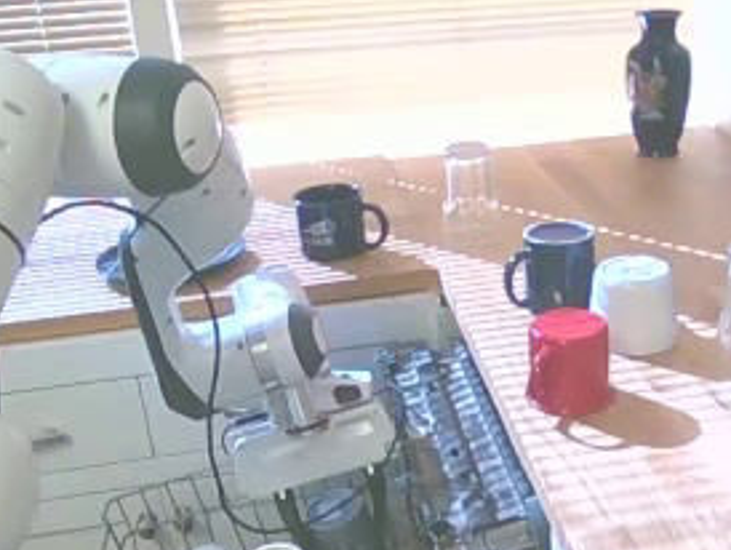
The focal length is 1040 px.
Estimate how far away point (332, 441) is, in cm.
123.0
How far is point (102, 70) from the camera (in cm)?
74.9
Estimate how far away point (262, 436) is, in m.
1.225
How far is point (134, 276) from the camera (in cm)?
98.3
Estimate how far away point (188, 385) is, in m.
1.090
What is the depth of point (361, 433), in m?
1.230
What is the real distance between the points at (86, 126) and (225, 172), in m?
0.187
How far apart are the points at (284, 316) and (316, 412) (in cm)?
15.0
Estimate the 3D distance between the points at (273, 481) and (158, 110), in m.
0.606
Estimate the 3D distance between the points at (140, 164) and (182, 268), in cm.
23.9
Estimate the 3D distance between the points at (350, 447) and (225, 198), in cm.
40.8
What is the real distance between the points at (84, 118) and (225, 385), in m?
0.418
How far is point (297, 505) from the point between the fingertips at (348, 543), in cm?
7.9
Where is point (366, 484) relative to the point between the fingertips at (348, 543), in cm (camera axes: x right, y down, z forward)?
2.5, -7.5, -2.1
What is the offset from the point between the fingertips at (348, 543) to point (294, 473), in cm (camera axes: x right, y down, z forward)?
-5.9, -9.0, -3.4
